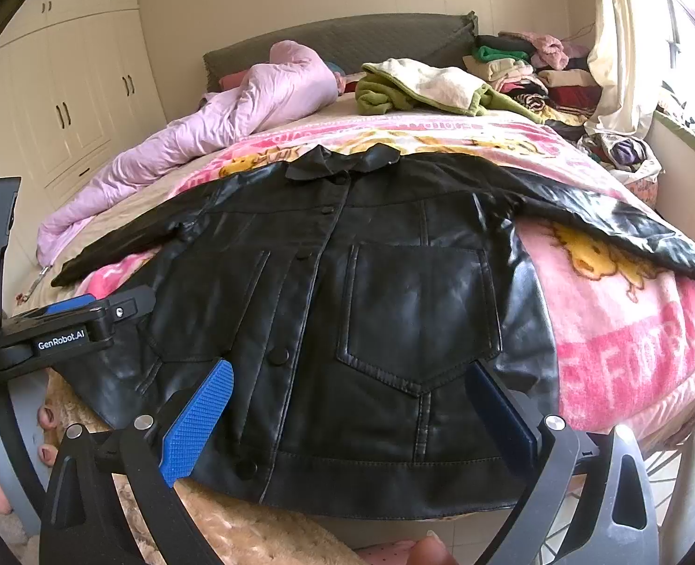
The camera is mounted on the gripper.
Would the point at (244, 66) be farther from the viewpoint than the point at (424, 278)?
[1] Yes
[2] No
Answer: 1
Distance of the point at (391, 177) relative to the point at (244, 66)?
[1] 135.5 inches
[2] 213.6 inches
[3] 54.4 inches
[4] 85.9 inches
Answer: 4
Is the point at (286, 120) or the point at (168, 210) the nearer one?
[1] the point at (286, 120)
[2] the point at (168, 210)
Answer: 2
